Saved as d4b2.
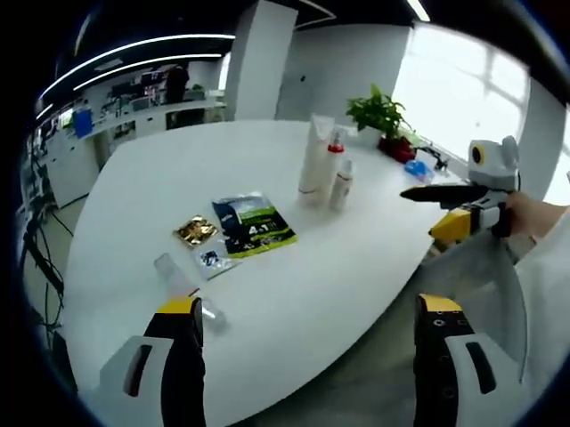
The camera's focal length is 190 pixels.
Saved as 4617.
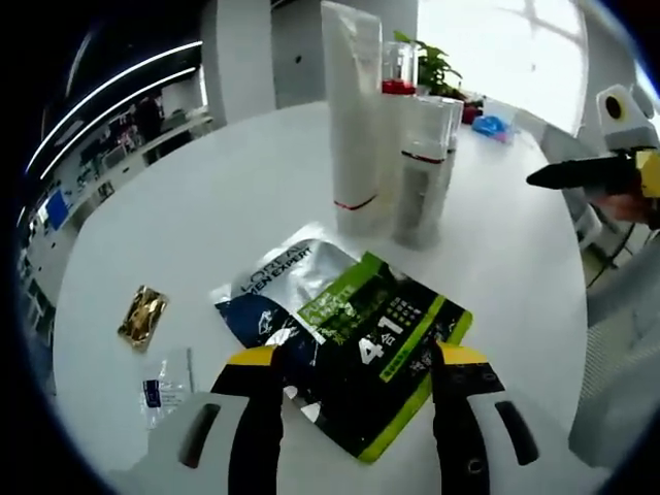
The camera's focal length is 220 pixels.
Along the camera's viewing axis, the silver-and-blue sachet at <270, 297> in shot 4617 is 0.15 meters out.
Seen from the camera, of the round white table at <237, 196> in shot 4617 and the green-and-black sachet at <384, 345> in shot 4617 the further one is the round white table.
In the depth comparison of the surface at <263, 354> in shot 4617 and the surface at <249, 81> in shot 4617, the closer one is the surface at <263, 354> in shot 4617.
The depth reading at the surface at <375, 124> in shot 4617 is 0.13 meters.
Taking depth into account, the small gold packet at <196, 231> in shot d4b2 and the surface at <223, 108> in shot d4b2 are 2.43 meters apart.
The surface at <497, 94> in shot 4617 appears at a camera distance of 1.25 meters.
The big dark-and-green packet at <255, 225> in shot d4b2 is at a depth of 0.32 meters.
